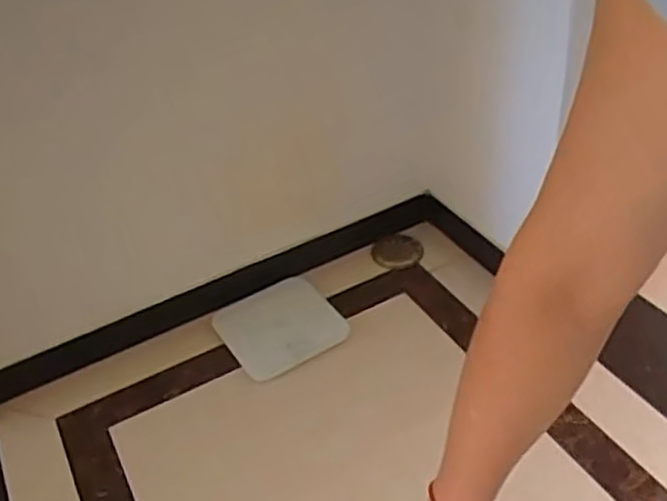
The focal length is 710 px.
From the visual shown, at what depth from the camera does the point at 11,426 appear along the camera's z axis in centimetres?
158.5

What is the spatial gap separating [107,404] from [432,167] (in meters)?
1.01

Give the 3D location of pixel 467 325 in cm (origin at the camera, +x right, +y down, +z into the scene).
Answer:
(32.2, 17.9, 170.9)

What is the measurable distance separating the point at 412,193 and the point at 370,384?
1.795 feet

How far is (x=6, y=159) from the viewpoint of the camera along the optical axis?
143.4 centimetres

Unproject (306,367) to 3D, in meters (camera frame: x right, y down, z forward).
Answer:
(-0.065, 0.278, 1.697)

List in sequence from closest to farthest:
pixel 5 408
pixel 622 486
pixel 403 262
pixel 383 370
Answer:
pixel 622 486, pixel 5 408, pixel 383 370, pixel 403 262

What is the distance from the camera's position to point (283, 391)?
66.71 inches

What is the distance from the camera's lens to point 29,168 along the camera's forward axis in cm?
147.7

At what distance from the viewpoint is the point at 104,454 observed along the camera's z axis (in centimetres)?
152.3

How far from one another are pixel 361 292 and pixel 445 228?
340 millimetres

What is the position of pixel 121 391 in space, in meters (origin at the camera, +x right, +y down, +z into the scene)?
(-0.496, 0.331, 1.673)

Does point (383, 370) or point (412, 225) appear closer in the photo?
point (383, 370)

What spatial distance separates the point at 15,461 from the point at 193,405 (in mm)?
387

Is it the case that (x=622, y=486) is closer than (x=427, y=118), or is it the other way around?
(x=622, y=486)

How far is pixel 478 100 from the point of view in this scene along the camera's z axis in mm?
1735

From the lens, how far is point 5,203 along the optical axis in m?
1.54

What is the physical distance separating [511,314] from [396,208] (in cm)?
159.6

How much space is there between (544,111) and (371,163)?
1.554 feet

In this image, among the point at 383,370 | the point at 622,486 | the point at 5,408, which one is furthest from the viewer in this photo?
the point at 383,370

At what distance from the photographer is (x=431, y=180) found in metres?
1.97

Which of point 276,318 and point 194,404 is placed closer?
point 194,404

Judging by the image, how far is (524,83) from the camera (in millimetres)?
1727
